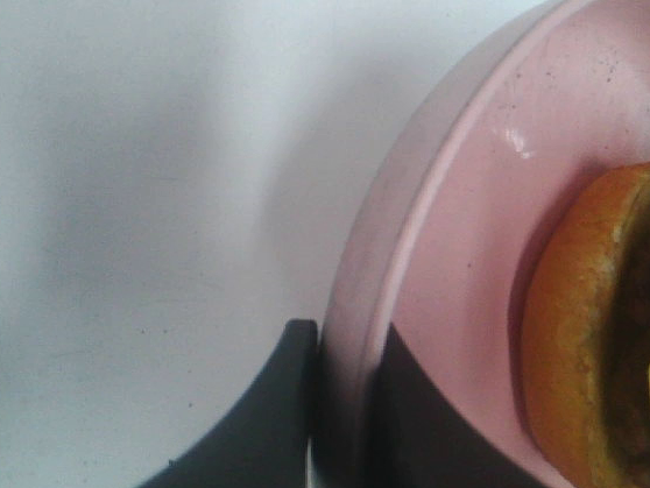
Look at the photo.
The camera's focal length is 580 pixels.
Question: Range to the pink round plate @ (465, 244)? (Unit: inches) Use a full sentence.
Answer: The distance from the camera to the pink round plate @ (465, 244) is 5.8 in.

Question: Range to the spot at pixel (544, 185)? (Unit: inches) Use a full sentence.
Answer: The distance from the camera to the spot at pixel (544, 185) is 6.4 in.

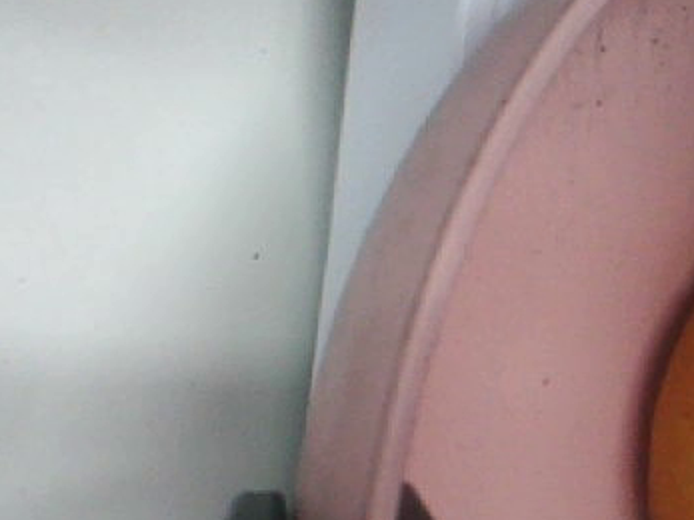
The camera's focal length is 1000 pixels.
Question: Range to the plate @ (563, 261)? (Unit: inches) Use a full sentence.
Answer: The distance from the camera to the plate @ (563, 261) is 6.3 in.

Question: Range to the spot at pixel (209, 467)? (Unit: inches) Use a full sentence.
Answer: The distance from the camera to the spot at pixel (209, 467) is 7.8 in.

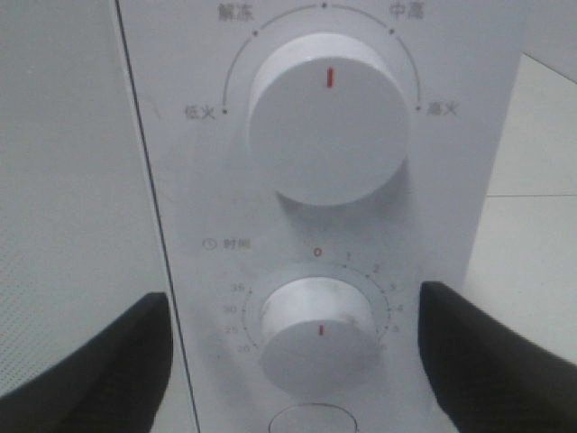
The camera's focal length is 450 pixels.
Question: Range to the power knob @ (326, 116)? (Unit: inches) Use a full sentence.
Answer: The distance from the camera to the power knob @ (326, 116) is 3.9 in.

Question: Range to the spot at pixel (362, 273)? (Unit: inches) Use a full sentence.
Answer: The distance from the camera to the spot at pixel (362, 273) is 5.6 in.

